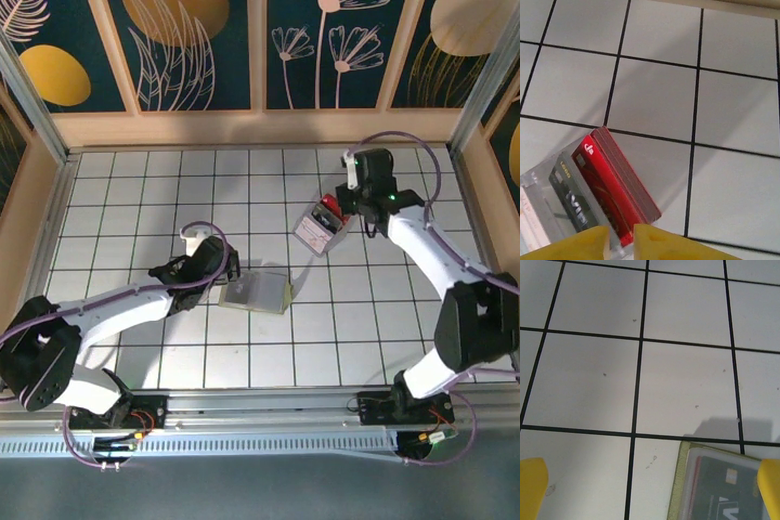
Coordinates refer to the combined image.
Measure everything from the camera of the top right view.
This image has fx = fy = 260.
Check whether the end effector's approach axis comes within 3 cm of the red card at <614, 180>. no
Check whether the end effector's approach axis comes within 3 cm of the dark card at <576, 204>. no
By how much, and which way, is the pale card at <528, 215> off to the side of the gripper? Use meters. left: 0.08 m
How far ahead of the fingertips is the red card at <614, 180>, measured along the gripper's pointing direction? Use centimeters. around 10 cm
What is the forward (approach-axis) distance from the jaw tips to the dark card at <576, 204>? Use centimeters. around 10 cm
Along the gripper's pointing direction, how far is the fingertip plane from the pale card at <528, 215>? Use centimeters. around 11 cm
